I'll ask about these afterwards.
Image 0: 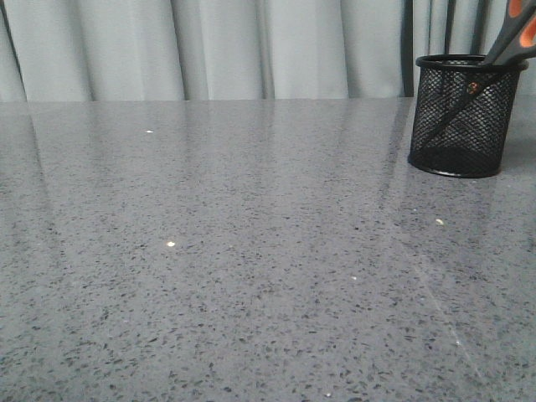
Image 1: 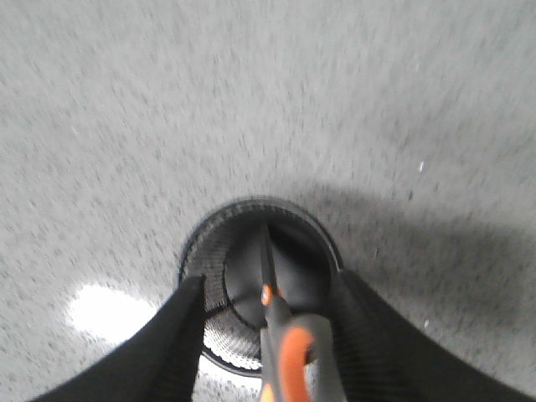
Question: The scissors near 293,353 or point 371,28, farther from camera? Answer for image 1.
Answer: Point 371,28.

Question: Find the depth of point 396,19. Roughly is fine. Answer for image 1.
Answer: 324 mm.

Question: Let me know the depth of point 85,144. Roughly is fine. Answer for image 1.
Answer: 338 mm.

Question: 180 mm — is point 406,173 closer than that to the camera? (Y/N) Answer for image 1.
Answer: N.

